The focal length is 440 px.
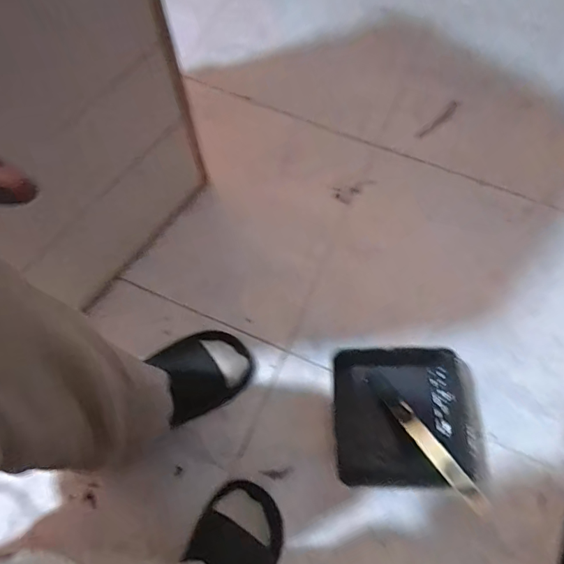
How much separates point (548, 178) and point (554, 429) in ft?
1.379

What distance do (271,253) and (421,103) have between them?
0.395 metres

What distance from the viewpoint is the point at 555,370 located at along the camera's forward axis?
2.075 feet

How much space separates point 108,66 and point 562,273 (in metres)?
0.669

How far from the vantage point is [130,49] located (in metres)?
0.423

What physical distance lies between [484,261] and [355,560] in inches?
17.97

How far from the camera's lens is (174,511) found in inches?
22.05

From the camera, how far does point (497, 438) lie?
0.596m

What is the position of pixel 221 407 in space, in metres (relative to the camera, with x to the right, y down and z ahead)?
(-0.083, 0.173, 0.612)

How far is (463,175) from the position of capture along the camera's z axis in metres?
0.766

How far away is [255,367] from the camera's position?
2.053ft

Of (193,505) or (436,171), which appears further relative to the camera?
(436,171)

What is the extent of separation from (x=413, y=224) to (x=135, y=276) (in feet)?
1.456

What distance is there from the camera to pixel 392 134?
2.548ft

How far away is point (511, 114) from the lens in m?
0.797

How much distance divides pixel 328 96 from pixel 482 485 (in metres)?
0.635

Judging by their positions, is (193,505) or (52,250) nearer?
(193,505)

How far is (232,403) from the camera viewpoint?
2.016 feet

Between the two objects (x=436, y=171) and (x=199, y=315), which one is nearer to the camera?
(x=199, y=315)

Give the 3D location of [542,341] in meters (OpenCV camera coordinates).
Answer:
(0.378, 0.087, 0.646)

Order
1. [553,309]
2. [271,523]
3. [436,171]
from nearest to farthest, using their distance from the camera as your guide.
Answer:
[271,523] → [553,309] → [436,171]

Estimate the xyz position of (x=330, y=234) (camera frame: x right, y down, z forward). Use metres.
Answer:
(0.077, -0.075, 0.703)

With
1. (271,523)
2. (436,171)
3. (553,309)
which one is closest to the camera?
(271,523)
